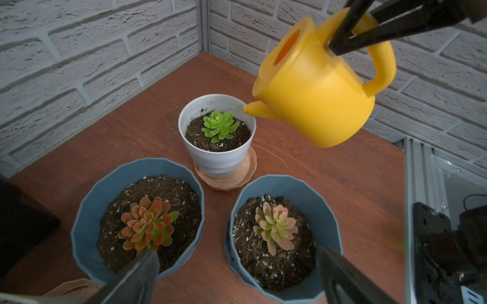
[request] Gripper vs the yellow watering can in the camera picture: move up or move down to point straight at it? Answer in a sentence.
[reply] Shift up, then it points at the yellow watering can.
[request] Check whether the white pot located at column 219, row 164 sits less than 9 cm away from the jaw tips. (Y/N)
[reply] N
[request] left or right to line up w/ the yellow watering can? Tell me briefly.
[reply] Going by the photo, right.
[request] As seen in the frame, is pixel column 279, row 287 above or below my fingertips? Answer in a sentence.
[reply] Pixel column 279, row 287 appears below the fingertips in the frame.
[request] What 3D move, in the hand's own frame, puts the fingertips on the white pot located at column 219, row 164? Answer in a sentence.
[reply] Using the gripper's own axes, the move from the fingertips to the white pot located at column 219, row 164 is 3.5 cm left, 5.4 cm down and 19.2 cm forward.
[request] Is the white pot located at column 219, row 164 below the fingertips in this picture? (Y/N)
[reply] N.
